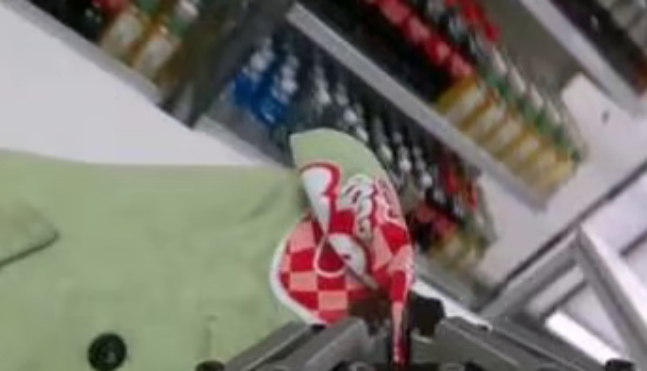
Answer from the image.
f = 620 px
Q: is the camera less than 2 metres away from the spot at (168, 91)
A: yes
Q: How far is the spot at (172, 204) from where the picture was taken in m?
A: Estimated at 0.4 metres.
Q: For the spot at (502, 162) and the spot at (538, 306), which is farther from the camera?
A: The spot at (538, 306) is the more distant one.
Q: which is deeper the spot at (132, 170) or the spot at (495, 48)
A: The spot at (495, 48) lies farther out.
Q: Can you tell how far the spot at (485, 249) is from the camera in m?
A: It's roughly 1.7 metres from the lens.
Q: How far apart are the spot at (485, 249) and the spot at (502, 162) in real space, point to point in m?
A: My estimate is 0.3 metres.
